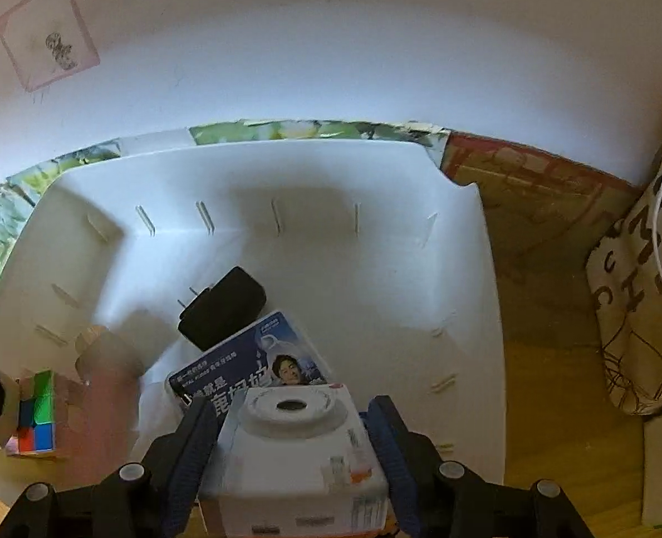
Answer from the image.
glossy blue printed box (x, y): (255, 362)
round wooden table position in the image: Not in this picture
white plastic bin pixel: (466, 278)
black plug adapter (x, y): (221, 306)
